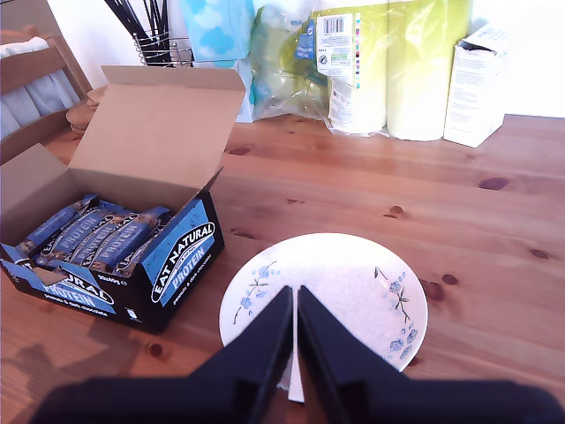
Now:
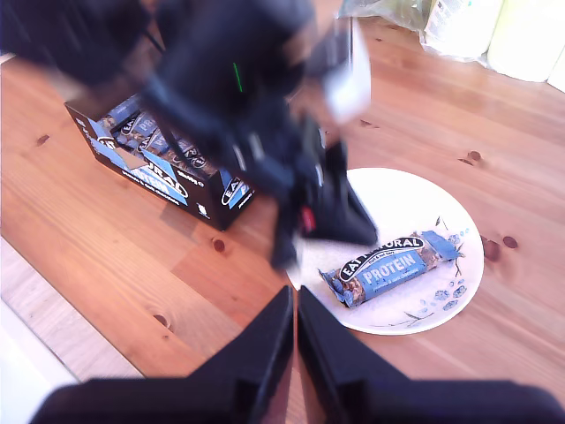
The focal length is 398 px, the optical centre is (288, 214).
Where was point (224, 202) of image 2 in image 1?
[155, 300]
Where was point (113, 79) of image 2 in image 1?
moved
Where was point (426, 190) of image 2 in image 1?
[358, 246]
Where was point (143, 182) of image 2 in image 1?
[67, 300]
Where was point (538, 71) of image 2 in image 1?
[432, 131]
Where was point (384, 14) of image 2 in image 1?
[292, 111]
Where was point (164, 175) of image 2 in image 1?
[86, 285]
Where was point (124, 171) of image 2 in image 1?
[46, 294]
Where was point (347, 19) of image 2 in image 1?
[261, 121]
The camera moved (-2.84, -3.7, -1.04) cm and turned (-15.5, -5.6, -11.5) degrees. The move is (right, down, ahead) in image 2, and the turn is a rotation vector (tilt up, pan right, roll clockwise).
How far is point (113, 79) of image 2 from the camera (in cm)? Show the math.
Same point in image 1: it moved, so can't triangulate
Depth: about 20.0 cm
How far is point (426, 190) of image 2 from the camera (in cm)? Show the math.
Same point in image 1: (358, 246)
Lens distortion: small
Without the rotation = (358, 246) rotated by (15.5, 5.6, 11.5) degrees = (403, 155)
Shift in y = 155 - 190 = -35 px
Pixels from centre = 155 - 214 = -59 px
Depth = (focal length * move down - pixels from centre * move ahead) / shift = (398 * (-3.7) - (-59) * (-1.04)) / (-35) = (-1472.6 - 61.36) / (-35) = -1533.96 / (-35) = 43.8 cm
